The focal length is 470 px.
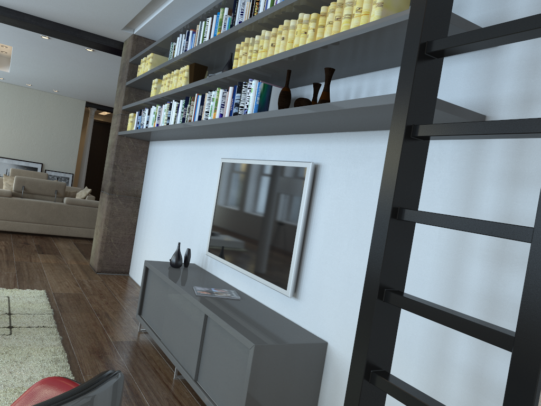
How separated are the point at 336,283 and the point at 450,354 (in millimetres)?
759

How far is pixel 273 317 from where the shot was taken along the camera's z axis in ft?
9.25

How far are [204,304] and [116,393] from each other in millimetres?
1682

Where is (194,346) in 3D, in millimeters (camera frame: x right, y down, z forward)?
(-472, 892, 2914)

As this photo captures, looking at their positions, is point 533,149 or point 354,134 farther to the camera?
point 354,134

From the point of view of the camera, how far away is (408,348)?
2.04 m

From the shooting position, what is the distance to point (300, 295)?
9.08 ft

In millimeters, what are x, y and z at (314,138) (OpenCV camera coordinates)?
(269, -391, 2852)

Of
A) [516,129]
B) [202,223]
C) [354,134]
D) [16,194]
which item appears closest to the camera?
[516,129]

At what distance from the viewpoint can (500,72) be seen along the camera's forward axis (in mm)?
1829

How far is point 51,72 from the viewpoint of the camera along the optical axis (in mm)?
9320

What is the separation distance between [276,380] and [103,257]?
4.09 m

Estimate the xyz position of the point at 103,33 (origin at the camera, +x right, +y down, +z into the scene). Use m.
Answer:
(-2.13, -2.15, 5.96)

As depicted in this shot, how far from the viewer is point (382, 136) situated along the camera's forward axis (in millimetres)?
2346

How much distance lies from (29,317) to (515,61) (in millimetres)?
3846

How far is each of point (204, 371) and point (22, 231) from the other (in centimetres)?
611

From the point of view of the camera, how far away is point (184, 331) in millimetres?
3083

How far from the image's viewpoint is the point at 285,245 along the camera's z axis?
287 centimetres

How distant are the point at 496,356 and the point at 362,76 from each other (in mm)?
1536

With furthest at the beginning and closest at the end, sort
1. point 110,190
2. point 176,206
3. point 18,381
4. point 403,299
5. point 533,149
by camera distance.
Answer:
point 110,190 > point 176,206 > point 18,381 > point 533,149 > point 403,299

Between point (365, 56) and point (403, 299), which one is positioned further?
point (365, 56)

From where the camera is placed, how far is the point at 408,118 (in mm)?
1493

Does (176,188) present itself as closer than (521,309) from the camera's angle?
No
